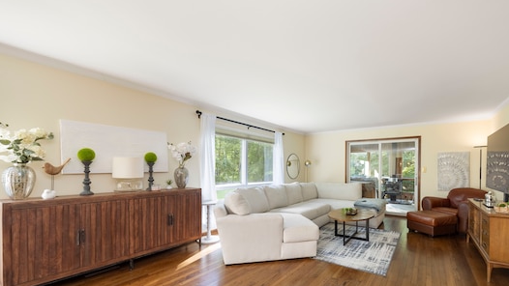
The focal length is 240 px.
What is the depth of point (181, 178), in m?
3.594
